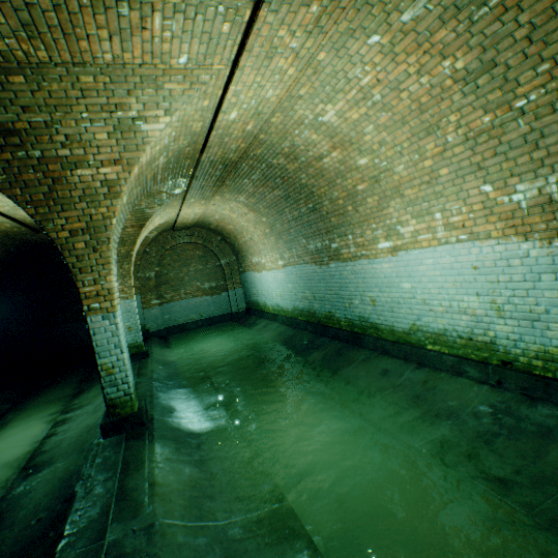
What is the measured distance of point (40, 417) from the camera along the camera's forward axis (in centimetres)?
752

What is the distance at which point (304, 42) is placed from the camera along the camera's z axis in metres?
3.43

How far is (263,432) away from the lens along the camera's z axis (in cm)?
518

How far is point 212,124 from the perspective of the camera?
4.96 m

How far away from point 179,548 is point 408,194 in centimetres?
511

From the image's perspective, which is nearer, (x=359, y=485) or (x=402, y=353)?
(x=359, y=485)

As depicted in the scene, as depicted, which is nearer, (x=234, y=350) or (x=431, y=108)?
(x=431, y=108)

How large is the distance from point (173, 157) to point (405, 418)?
5459mm

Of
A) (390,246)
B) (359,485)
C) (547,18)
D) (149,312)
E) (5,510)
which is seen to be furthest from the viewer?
(149,312)

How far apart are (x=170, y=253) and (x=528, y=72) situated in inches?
544

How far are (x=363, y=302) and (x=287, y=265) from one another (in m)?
3.69

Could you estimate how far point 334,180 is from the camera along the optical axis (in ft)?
20.8

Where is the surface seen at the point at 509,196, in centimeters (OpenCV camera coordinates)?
(260, -94, 389)

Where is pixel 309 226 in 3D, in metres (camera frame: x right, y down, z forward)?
(0.72, -1.30, 8.20)

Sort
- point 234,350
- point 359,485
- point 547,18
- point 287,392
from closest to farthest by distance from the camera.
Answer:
point 547,18, point 359,485, point 287,392, point 234,350

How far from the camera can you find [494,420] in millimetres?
4032

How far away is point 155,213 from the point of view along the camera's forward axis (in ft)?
29.7

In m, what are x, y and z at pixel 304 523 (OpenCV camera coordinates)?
(0.25, 2.40, 3.29)

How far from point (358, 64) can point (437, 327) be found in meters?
3.86

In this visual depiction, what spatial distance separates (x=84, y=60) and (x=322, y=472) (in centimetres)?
514

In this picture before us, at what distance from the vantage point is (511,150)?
3.70 m

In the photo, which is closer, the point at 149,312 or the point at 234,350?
the point at 234,350

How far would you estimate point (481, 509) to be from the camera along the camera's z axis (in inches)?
124
